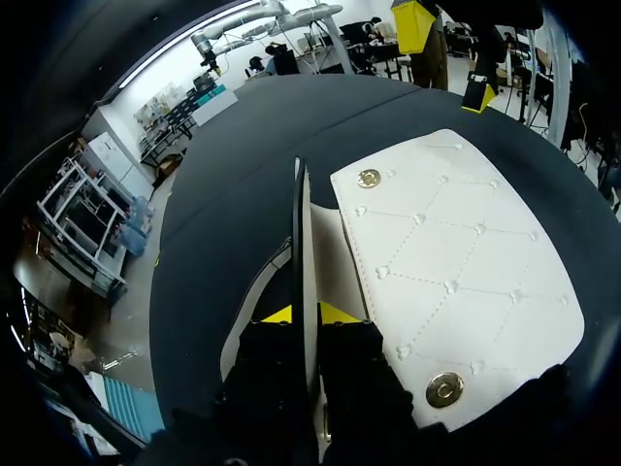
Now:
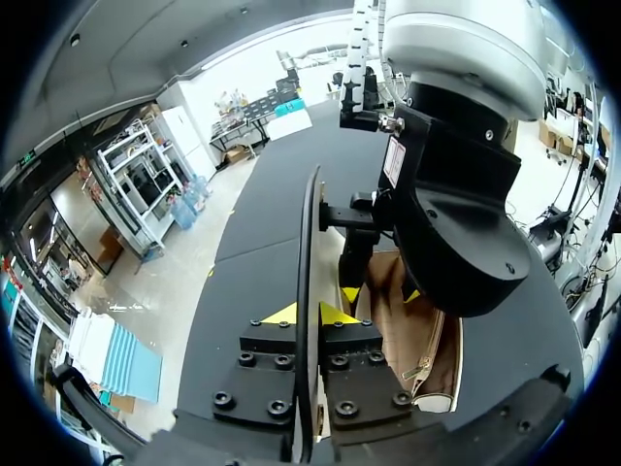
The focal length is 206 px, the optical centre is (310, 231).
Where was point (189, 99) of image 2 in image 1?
[112, 123]
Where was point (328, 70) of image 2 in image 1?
[244, 55]
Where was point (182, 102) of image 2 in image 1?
[106, 127]
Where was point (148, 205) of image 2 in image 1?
[98, 243]
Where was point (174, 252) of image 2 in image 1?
[135, 283]
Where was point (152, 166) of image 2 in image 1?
[91, 202]
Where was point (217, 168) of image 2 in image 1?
[154, 185]
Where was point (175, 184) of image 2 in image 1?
[117, 214]
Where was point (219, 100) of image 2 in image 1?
[141, 115]
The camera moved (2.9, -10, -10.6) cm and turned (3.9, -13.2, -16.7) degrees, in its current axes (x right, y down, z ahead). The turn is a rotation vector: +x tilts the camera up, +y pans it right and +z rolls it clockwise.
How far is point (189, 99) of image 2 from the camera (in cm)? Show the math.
In image 1: (112, 123)
Lens distortion: too large to triangulate
Depth ~ 353.2 cm
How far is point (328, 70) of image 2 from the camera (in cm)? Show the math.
In image 1: (244, 55)
Lens distortion: too large to triangulate
Depth ~ 391.2 cm
